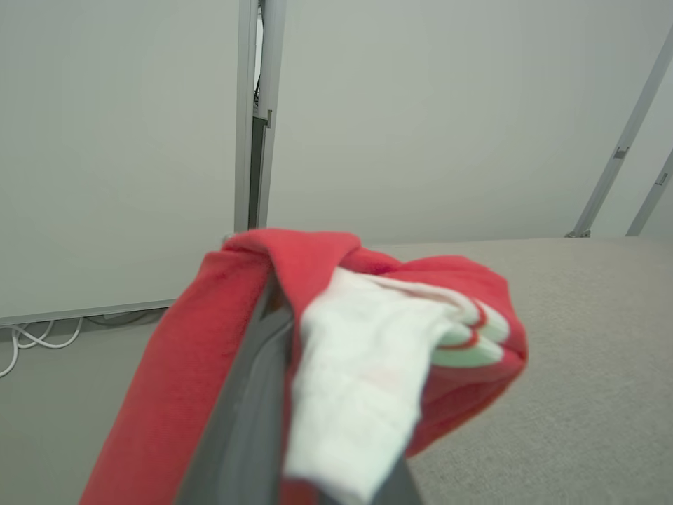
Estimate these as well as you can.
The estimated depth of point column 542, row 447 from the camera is 24.3 cm.
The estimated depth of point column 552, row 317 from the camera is 37.9 cm.
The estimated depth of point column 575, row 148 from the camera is 102.9 cm.
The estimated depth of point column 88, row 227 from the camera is 60.3 cm.
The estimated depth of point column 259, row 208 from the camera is 73.2 cm.
